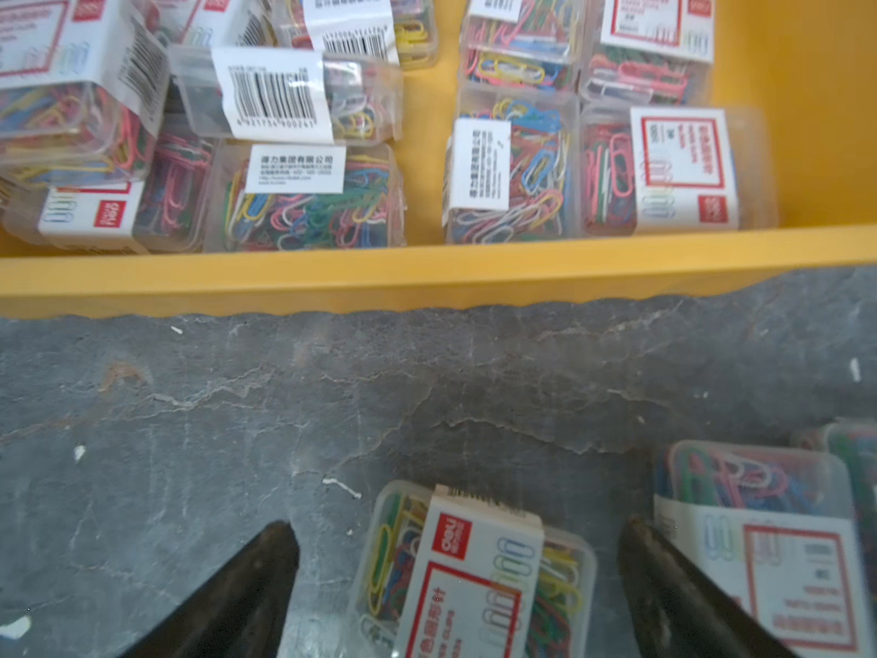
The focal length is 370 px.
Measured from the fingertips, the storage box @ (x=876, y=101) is 176 millimeters away.
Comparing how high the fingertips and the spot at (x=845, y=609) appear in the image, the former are higher.
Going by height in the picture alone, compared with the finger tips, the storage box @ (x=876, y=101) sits higher.
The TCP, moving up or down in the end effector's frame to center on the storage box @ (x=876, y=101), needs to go 95 millimeters up.
